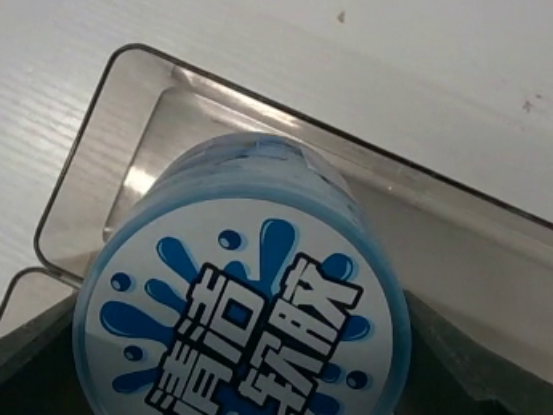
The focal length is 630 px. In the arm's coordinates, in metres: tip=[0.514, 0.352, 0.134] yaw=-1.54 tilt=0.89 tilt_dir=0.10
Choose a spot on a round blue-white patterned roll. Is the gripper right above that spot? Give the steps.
Round blue-white patterned roll: at (244, 318)
Where the gripper would land: (246, 302)
Gap right in the picture ≈ 0.005 m
Gap up in the picture ≈ 0.001 m
Picture right, in the arm's axes = (cos(yaw), sin(yaw)) = (cos(-1.54), sin(-1.54)) = (0.031, -1.000)
Picture up, in the arm's axes = (-sin(yaw), cos(yaw)) = (1.000, 0.031)
Move = gap right · picture right + gap up · picture up = 0.005 · (0.031, -1.000) + 0.001 · (1.000, 0.031) = (0.001, -0.005) m
New position = tip + move = (0.514, 0.352) + (0.001, -0.005) = (0.515, 0.347) m
Distance to move = √(0.001² + (-0.005)²) = 0.005 m
Lined up (within 0.02 m)? 0.005 < 0.02, so yes
